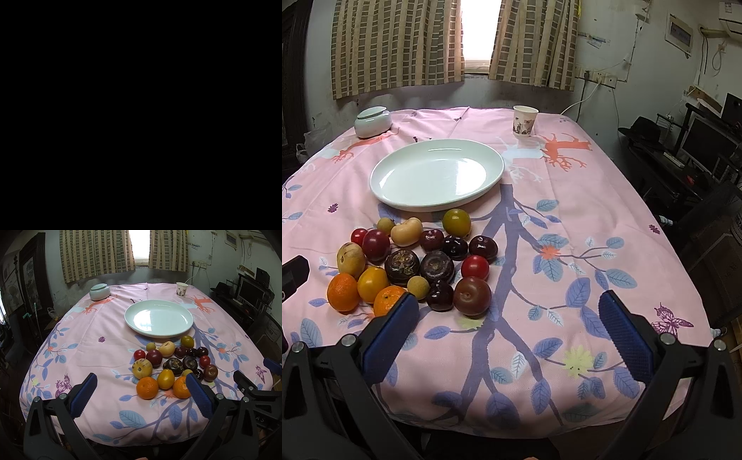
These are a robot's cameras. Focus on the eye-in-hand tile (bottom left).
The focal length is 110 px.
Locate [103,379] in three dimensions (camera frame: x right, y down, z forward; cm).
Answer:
(-9.0, 8.7, 23.5)

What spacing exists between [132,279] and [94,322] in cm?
99.6

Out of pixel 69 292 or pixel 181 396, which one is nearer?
pixel 181 396

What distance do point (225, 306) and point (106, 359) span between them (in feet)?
4.28

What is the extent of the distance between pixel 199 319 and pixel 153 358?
29.9 centimetres

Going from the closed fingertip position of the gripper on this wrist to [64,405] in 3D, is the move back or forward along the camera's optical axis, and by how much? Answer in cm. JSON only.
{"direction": "back", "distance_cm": 7.8}

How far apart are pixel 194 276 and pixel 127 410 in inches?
59.15

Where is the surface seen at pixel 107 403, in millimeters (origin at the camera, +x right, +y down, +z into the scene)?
(-69, 124, 188)

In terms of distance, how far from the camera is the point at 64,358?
0.911ft

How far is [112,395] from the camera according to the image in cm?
20.3

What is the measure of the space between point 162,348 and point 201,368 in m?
0.12

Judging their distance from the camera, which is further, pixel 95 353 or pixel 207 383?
pixel 95 353

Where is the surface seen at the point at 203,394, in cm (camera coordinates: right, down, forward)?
(5.1, 4.2, 7.1)

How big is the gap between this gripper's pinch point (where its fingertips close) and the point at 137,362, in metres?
0.10

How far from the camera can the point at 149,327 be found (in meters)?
0.37

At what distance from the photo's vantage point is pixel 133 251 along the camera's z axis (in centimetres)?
92.2

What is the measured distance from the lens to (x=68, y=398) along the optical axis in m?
0.06

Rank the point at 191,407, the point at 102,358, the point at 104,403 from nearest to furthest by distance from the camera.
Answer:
the point at 191,407, the point at 104,403, the point at 102,358

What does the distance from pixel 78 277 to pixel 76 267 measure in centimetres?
13.8

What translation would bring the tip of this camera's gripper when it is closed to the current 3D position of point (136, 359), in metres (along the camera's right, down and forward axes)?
(-0.011, 0.008, 0.132)

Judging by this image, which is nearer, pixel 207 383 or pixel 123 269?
pixel 207 383

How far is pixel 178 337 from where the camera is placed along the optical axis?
331mm

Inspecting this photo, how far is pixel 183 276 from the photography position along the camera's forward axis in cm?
109.9

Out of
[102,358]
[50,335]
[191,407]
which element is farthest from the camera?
[50,335]

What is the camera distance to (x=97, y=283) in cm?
114.3

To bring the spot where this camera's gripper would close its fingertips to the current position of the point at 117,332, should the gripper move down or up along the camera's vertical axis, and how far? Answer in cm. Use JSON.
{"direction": "up", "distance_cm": 6.9}

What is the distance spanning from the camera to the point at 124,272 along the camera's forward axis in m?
1.08
